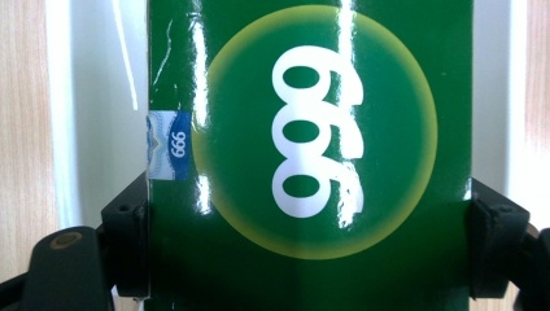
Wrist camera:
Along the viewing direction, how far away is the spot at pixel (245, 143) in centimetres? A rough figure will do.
7
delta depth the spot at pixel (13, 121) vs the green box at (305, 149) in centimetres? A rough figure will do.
14
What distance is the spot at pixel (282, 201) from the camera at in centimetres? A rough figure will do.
7
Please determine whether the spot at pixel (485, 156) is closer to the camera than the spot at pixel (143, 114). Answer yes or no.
no
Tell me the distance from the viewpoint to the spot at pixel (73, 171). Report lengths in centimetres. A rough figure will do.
21
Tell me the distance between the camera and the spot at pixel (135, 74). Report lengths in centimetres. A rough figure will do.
22
